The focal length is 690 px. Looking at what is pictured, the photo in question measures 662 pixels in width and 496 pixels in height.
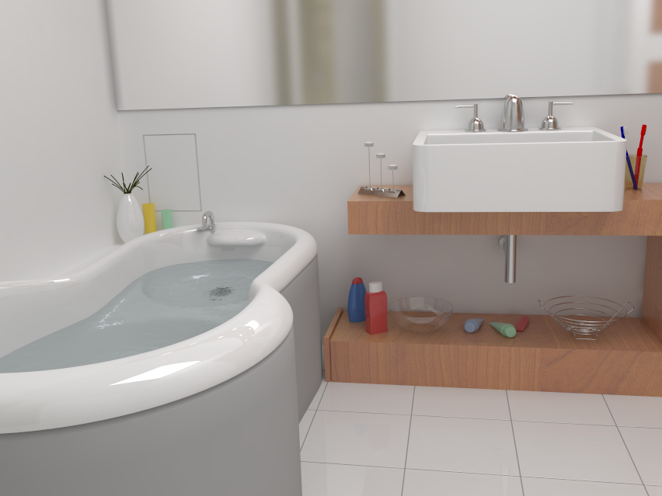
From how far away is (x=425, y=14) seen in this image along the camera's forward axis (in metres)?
2.61

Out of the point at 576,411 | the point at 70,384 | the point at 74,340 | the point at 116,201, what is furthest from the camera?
the point at 116,201

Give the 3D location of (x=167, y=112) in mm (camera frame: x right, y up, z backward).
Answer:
(-690, 574, -2884)

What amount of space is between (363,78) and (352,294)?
2.83 feet

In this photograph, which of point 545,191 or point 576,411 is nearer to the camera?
point 545,191

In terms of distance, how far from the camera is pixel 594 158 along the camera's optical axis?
2.12m

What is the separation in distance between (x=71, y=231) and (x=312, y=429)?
116 cm

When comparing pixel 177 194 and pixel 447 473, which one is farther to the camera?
pixel 177 194

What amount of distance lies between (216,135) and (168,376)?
177 cm

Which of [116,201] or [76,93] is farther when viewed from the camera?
[116,201]

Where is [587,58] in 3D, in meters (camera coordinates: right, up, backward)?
(0.95, 0.70, -2.55)

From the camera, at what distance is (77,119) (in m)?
2.60

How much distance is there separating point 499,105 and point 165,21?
138cm

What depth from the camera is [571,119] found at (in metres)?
2.62

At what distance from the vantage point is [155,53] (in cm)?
282

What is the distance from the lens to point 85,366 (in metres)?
1.26

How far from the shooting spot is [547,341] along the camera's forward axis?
8.35ft

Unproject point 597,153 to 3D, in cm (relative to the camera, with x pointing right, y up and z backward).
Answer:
(82, 29, -211)

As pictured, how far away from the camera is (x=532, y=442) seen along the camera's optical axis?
2194mm

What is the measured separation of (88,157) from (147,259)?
472 mm

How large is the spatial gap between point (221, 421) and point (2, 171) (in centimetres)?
131

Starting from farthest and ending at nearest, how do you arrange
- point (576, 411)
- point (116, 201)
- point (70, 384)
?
point (116, 201)
point (576, 411)
point (70, 384)

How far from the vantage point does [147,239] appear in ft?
8.77
